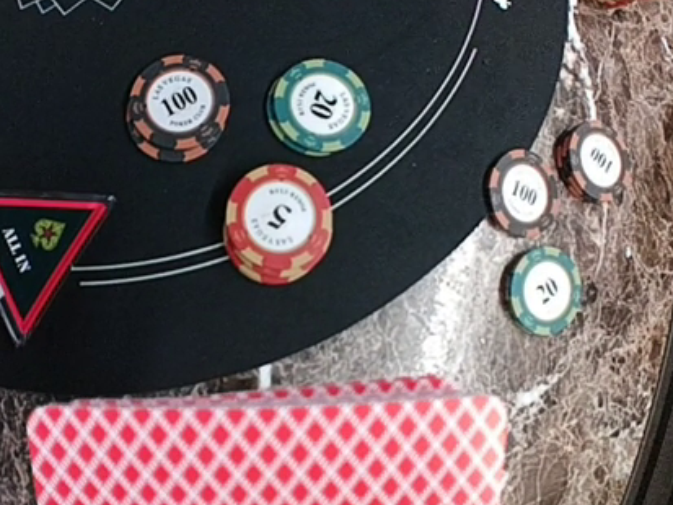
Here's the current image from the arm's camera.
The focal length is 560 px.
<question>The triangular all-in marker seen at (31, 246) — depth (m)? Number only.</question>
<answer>0.194</answer>
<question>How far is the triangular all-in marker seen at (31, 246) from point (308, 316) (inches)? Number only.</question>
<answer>4.5</answer>
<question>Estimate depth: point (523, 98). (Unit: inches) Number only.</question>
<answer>9.9</answer>
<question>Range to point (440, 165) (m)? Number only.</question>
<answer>0.238</answer>
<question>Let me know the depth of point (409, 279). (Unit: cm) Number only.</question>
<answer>23.2</answer>
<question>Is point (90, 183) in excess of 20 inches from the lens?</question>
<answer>No</answer>
